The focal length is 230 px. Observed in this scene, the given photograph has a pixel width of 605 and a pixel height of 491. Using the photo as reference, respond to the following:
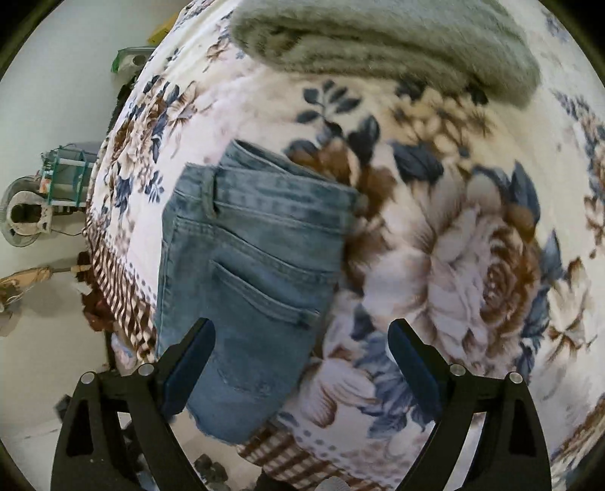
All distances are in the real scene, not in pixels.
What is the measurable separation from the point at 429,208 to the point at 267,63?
0.941 feet

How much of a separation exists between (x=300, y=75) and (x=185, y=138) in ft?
0.719

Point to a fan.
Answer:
[27, 211]

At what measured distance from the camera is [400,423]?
0.644 ft

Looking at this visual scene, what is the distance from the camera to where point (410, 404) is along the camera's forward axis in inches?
7.62

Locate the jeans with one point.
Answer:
[249,272]

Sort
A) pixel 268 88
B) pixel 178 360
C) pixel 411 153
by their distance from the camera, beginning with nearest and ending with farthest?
pixel 178 360 < pixel 411 153 < pixel 268 88

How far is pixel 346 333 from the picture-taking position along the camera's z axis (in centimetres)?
22.4

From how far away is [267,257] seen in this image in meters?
0.225

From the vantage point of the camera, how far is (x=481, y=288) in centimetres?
16.8

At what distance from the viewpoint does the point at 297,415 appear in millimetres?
248

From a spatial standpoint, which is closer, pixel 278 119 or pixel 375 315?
pixel 375 315

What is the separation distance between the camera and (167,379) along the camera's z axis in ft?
0.208

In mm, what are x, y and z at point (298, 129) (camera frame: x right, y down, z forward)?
(0, -146, 237)

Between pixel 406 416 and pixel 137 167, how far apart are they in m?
0.656

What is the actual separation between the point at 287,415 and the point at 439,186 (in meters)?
0.319

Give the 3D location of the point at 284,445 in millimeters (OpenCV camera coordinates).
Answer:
(-22, 279, 261)

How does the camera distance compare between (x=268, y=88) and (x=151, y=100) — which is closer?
(x=268, y=88)

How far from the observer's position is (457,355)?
0.176m
